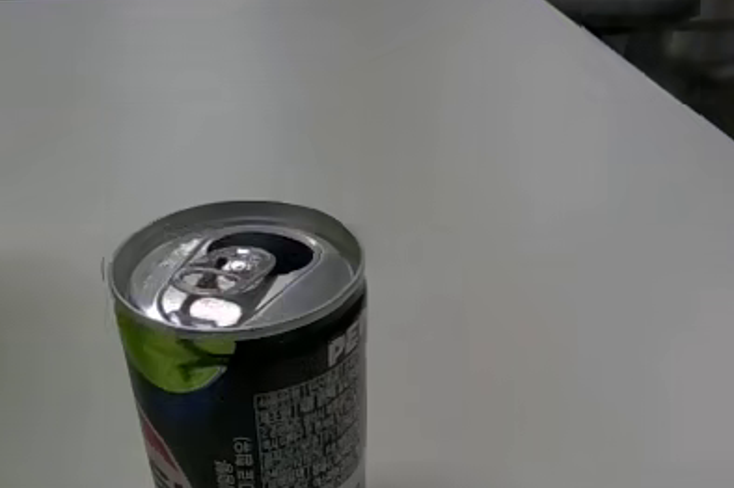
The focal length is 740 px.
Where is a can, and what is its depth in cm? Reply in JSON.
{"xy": [248, 436], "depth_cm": 14.9}
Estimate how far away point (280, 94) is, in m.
0.529
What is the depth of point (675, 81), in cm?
275.5
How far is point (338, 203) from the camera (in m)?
0.393
